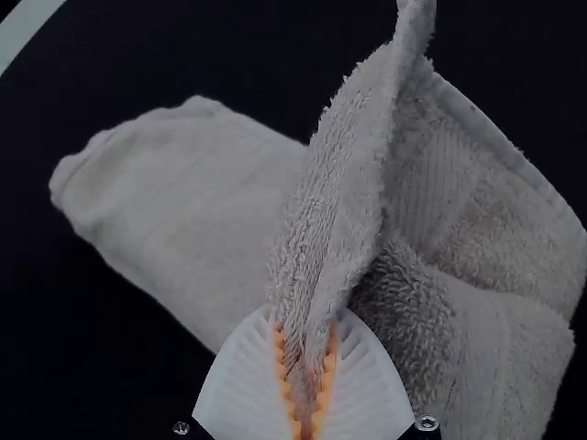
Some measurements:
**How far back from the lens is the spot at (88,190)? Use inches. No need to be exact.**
11 in.

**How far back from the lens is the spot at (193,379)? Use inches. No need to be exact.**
9 in.

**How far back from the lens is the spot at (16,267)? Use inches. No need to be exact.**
13 in.

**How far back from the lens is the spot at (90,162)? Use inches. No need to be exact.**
11 in.

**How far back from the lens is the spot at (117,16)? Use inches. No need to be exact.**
17 in.

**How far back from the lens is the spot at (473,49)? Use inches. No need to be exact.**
11 in.

